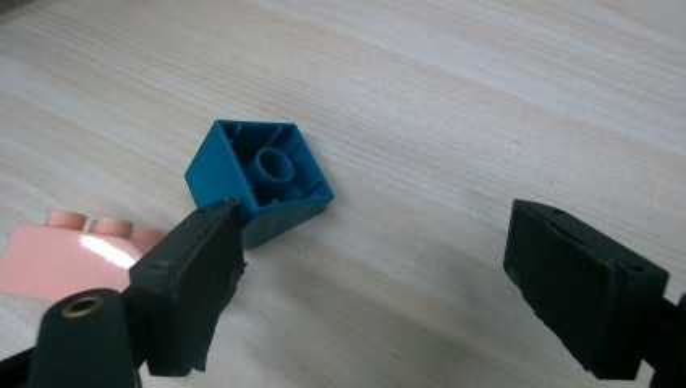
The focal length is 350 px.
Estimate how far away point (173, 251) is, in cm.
6.4
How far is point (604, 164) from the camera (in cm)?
12.2
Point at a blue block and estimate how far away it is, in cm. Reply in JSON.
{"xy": [253, 165], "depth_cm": 10.4}
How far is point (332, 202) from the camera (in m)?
0.126
